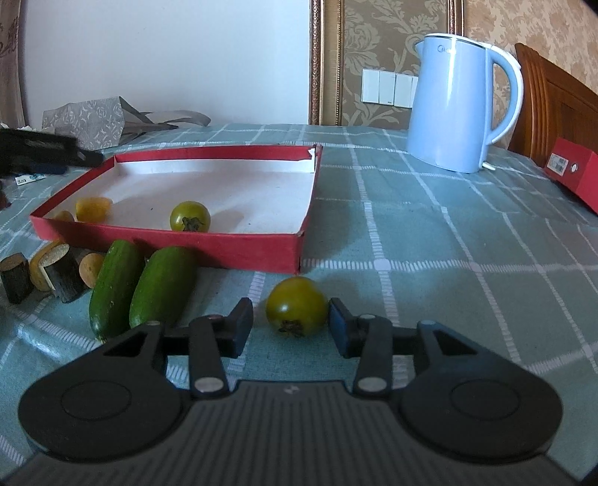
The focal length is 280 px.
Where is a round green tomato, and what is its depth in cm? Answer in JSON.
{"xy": [295, 304], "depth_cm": 12.6}
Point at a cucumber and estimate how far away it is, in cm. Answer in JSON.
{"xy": [167, 282], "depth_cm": 15.5}
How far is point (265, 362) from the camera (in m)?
0.14
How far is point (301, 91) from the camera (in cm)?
71.3
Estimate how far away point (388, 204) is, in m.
0.29
